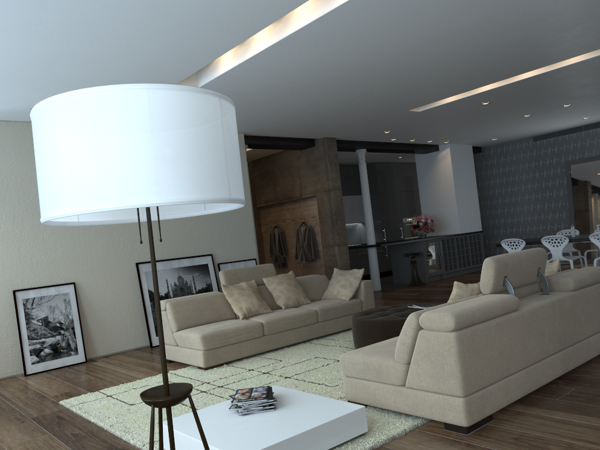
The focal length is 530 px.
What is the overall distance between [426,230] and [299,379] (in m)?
7.80

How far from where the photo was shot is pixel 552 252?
8.53 m

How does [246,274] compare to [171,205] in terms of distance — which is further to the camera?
[246,274]

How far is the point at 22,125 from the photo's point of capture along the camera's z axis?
6.46m

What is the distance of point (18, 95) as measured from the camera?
5.47m

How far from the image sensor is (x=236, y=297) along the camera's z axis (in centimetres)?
612

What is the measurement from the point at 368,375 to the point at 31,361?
4411 millimetres

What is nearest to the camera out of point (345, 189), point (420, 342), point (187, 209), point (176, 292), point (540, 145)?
point (187, 209)

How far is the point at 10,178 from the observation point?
6323 mm

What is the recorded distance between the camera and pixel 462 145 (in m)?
12.6

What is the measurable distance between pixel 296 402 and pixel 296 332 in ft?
8.77

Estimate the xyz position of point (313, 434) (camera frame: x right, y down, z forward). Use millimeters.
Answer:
(75, 1137, 2908)

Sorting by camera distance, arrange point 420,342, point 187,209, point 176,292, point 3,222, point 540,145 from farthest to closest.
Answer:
1. point 540,145
2. point 176,292
3. point 3,222
4. point 420,342
5. point 187,209

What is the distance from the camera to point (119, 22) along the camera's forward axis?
4.05m

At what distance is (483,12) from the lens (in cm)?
466

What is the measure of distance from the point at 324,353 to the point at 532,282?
2263mm

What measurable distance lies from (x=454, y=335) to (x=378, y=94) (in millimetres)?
4653

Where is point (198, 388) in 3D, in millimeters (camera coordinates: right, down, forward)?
(-879, 1420, 4630)

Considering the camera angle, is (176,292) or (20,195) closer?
(20,195)

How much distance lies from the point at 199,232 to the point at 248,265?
0.96 meters

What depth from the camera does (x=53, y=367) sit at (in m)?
6.27

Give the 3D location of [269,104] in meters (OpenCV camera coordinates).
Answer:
(-0.39, -1.57, 6.97)
